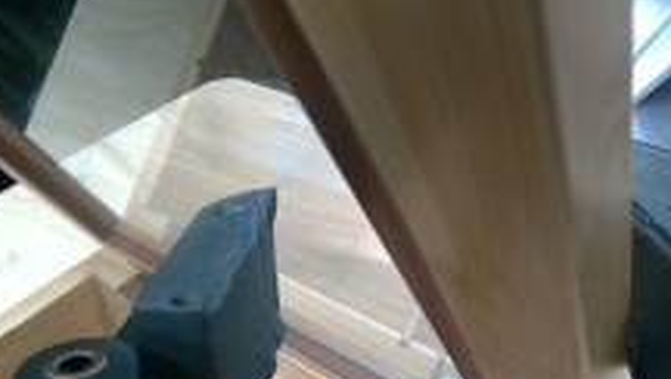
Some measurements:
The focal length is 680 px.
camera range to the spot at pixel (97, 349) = 7.1 centimeters
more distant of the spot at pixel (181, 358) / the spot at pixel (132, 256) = The spot at pixel (132, 256)
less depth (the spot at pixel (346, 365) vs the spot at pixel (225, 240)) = The spot at pixel (225, 240)
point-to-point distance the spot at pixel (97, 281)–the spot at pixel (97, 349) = 23.7 centimeters
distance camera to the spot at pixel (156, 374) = 7.4 centimeters
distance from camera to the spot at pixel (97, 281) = 29.4 centimeters
